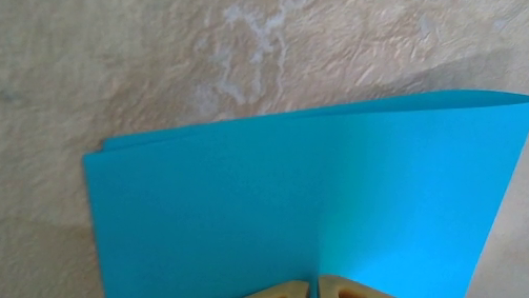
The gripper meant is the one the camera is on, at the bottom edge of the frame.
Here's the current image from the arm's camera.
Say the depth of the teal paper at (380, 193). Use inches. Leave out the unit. 3.6
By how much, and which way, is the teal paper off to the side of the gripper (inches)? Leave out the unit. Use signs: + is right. +0.6
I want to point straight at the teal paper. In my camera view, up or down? up
